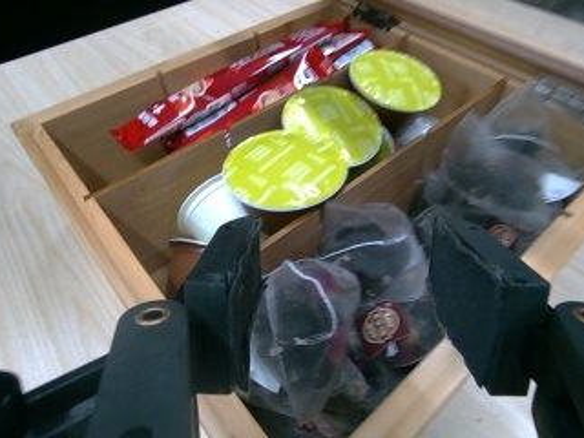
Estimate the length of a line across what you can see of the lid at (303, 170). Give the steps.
True size ≈ 5.2 cm
Opposite edges: (223, 170), (347, 170)
Size in pixels = 347 − 223 = 124 px
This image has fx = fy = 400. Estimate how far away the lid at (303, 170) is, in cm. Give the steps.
Distance from the camera = focal length × true size ÷ size in pixels = 400 × 5.2 ÷ 124 = 16.8 cm
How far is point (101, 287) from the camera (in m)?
0.225
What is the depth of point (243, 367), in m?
0.079
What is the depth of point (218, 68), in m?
0.247
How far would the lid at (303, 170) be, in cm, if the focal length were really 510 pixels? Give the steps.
Distance from the camera = focal length × true size ÷ size in pixels = 510 × 5.2 ÷ 124 = 21.4 cm
